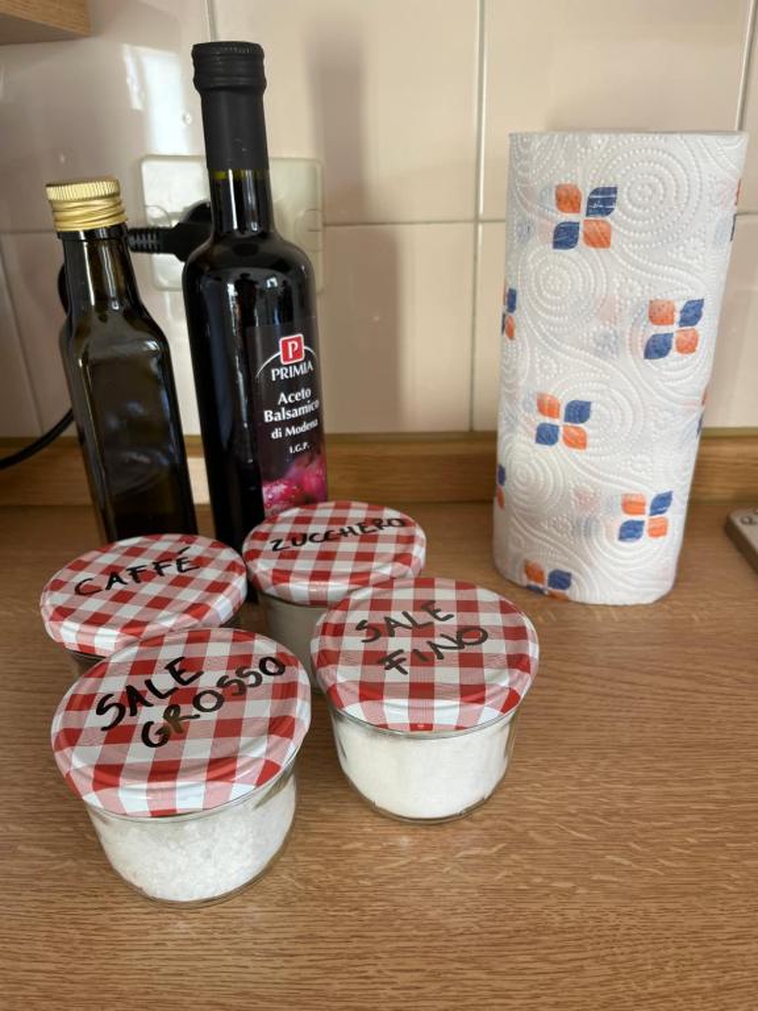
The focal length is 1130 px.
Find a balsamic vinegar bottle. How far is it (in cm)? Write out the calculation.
Location: (250, 315)
Endpoints: (227, 42), (238, 548)
Size in pixels = sqrt((238 - 227)**2 + (548 - 42)**2) = 506 px
True size ~ 23.9 cm
Depth = focal length * true size / size in pixels = 1130 * 23.9 / 506 = 53.4 cm
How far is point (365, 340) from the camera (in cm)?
67.6
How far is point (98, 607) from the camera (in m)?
0.485
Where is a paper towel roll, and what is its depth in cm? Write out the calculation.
Location: (606, 354)
Endpoints: (578, 599), (637, 133)
Size in pixels = sqrt((637 - 578)**2 + (599 - 133)**2) = 470 px
True size ~ 22.4 cm
Depth = focal length * true size / size in pixels = 1130 * 22.4 / 470 = 53.9 cm
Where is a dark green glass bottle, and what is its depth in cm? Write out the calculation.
Location: (117, 373)
Endpoints: (80, 181), (149, 531)
Size in pixels = sqrt((149 - 80)**2 + (531 - 181)**2) = 357 px
True size ~ 17.5 cm
Depth = focal length * true size / size in pixels = 1130 * 17.5 / 357 = 55.4 cm
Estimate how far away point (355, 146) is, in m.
0.624
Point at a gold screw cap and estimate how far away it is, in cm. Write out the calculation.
Location: (86, 203)
Endpoints: (50, 204), (123, 202)
Size in pixels = sqrt((123 - 50)**2 + (204 - 202)**2) = 73 px
True size ~ 3.2 cm
Depth = focal length * true size / size in pixels = 1130 * 3.2 / 73 = 49.5 cm
